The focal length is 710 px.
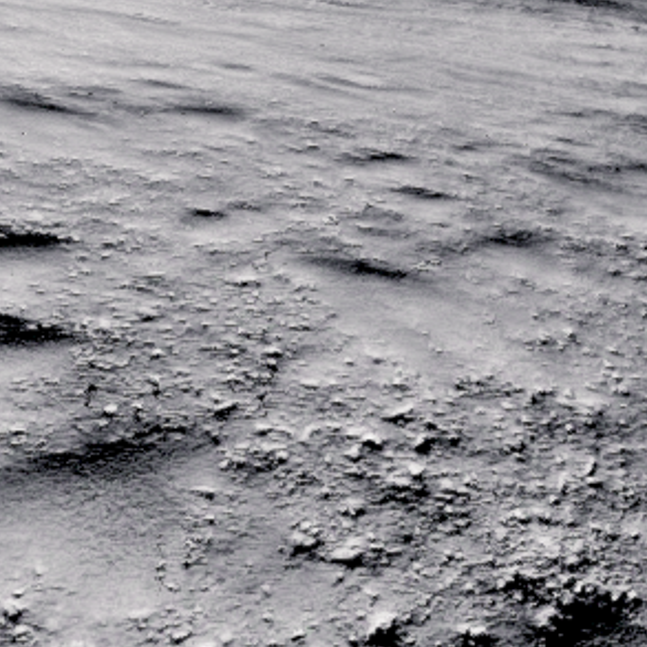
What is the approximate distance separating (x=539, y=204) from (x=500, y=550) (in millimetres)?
4882

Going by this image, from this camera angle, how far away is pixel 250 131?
8.07 m

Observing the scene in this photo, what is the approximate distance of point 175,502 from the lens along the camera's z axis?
11.4 feet

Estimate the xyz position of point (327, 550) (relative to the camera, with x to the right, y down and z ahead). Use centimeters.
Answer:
(6, 96, 335)

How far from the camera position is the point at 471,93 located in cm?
1200

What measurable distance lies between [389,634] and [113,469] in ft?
4.71

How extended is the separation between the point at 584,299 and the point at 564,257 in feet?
2.59

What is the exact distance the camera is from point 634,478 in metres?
4.00

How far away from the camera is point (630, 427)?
439 centimetres

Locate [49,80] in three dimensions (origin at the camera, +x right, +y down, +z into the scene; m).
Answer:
(-3.13, -2.90, 8.64)

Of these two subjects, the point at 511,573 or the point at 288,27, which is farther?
the point at 288,27

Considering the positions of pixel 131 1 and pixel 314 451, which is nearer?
pixel 314 451

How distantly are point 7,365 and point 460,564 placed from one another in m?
2.49

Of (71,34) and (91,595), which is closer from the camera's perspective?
(91,595)

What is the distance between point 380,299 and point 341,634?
2.60 m

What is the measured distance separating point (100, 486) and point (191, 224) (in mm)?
2740

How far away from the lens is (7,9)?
11947 mm

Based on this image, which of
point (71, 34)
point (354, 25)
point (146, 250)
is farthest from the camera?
point (354, 25)

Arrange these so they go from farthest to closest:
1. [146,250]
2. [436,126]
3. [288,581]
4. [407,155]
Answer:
[436,126] → [407,155] → [146,250] → [288,581]

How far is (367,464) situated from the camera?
3.81m

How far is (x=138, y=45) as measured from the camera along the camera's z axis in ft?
36.3

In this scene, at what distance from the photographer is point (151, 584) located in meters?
3.13

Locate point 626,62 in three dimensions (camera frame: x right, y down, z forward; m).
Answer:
(7.88, -6.80, 16.63)
